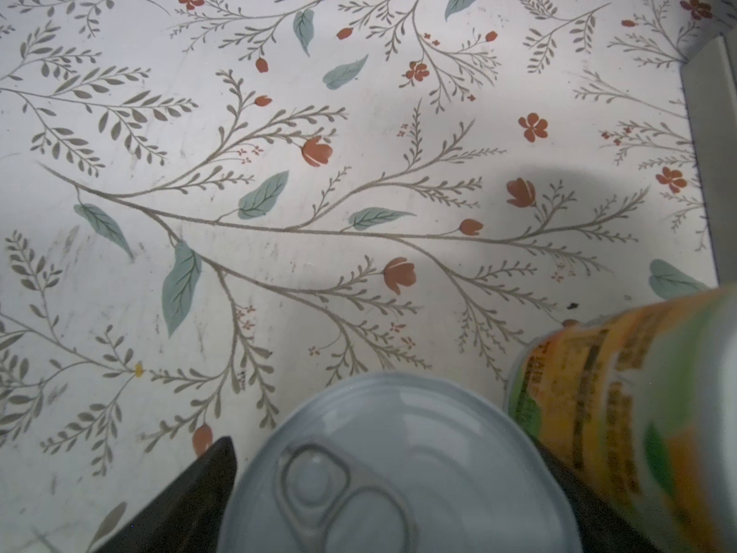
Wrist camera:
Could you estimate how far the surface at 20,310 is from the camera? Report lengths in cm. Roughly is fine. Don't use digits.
fourteen centimetres
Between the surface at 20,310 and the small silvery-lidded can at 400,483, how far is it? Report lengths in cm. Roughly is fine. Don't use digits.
eighteen centimetres
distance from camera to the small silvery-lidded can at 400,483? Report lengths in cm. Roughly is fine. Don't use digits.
seven centimetres
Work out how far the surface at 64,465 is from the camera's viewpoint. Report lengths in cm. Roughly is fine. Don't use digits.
twelve centimetres
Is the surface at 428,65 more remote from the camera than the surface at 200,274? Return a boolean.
true
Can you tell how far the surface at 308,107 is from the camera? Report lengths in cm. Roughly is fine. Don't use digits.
seventeen centimetres
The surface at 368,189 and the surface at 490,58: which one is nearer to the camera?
the surface at 368,189
